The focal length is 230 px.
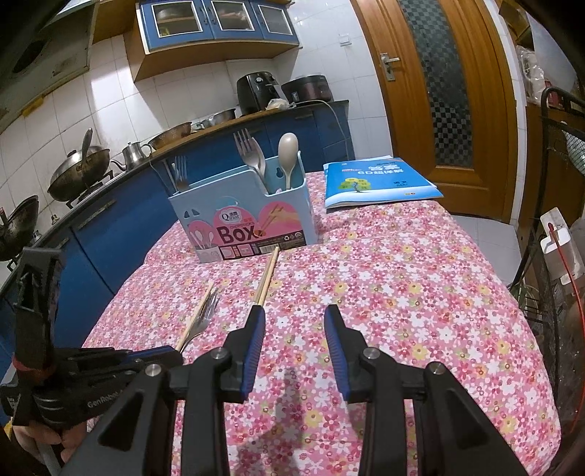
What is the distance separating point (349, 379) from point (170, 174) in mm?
775

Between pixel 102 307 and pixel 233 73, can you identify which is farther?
pixel 233 73

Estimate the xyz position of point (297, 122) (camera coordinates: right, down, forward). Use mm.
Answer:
(23, -672, 1002)

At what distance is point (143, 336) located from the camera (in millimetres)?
218

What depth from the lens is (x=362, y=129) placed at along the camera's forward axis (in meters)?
1.321

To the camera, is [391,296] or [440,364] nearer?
[440,364]

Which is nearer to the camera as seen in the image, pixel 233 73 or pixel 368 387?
pixel 368 387

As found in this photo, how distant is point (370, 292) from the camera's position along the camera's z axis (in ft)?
0.626

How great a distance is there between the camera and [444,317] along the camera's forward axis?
0.145m

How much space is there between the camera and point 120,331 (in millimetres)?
239

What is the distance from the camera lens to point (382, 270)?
8.23 inches

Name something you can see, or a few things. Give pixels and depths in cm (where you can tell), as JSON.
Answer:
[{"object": "black wire rack", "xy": [539, 177]}, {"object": "spoon", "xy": [287, 156], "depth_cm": 27.3}, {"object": "blue kitchen counter", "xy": [128, 205], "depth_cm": 54.8}, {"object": "blue book", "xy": [377, 181], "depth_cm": 38.2}, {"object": "wooden door", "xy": [439, 92], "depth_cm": 79.5}]

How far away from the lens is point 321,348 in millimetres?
162

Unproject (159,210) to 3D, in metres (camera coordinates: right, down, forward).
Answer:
(-0.439, -0.146, 0.635)

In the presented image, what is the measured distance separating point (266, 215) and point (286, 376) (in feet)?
0.601

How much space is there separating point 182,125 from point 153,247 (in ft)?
2.127

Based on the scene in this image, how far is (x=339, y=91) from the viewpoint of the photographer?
4.025 feet

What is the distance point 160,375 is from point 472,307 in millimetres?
210
